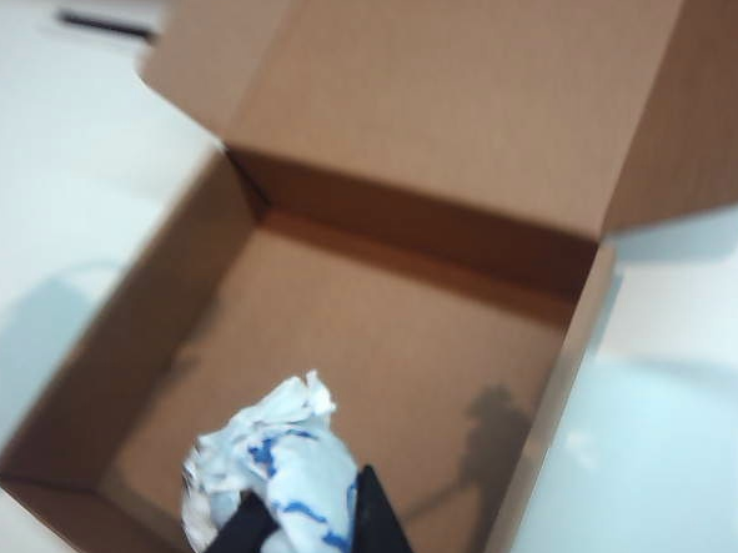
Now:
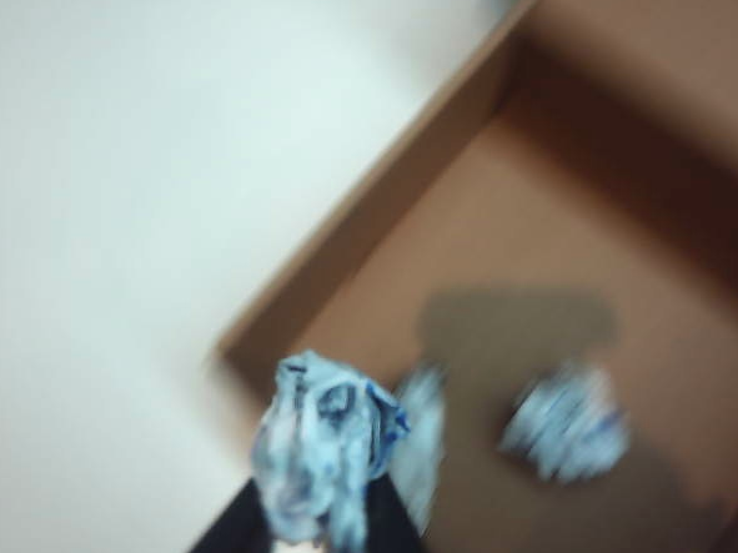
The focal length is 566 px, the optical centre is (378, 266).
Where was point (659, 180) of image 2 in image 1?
[398, 235]
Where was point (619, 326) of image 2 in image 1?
[397, 367]
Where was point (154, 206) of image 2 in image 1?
[17, 384]
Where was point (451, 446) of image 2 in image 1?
hidden
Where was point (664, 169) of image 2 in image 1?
[391, 225]
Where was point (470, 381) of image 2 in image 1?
hidden
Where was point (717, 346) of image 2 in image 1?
[480, 359]
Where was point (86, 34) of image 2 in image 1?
out of view
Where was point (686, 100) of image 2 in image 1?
[355, 169]
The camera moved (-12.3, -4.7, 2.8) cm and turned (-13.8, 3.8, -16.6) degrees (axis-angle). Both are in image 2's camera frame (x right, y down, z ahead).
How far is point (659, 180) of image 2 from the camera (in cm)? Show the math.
In image 1: (398, 235)
Lens distortion: small
Corrected for the turn = (398, 235) rotated by (13.8, -3.8, 16.6) degrees = (389, 98)
Parallax in x = 389 − 659 = -270 px
Pixels from centre = 389 − 378 = 11 px
Depth = (focal length × move right − pixels from centre × move ahead) / parallax = (566 × (-12.3) − 11 × 2.8) / (-270) = (-6961.8 − 30.8) / (-270) = -6992.6 / (-270) = 25.9 cm
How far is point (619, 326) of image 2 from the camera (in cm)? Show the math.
In image 1: (397, 367)
Lens distortion: small
Corrected for the turn = (397, 367) rotated by (13.8, -3.8, 16.6) degrees = (350, 227)
Parallax in x = 350 − 619 = -269 px
Pixels from centre = 350 − 378 = -28 px
Depth = (focal length × move right − pixels from centre × move ahead) / parallax = (566 × (-12.3) − (-28) × 2.8) / (-269) = (-6961.8 − (-78.4)) / (-269) = -6883.4 / (-269) = 25.6 cm
